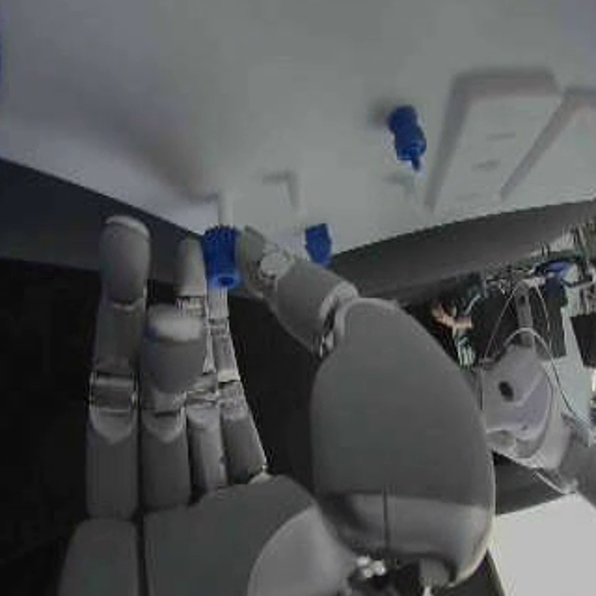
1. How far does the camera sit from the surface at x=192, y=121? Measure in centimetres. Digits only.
8.6
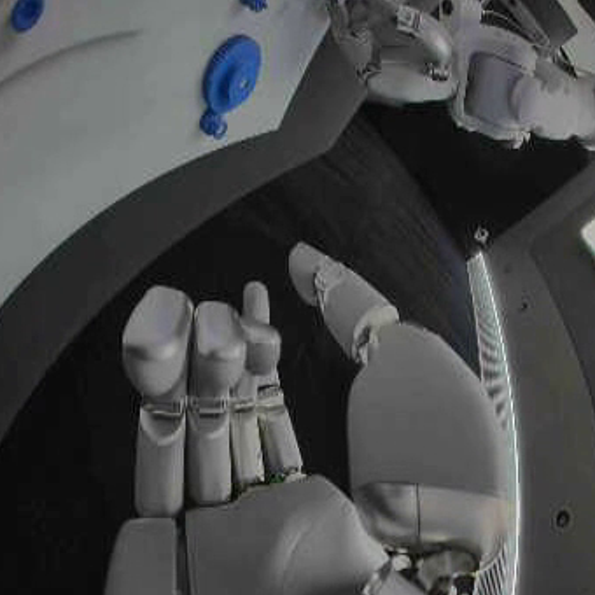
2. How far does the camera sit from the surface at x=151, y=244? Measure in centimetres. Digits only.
27.6
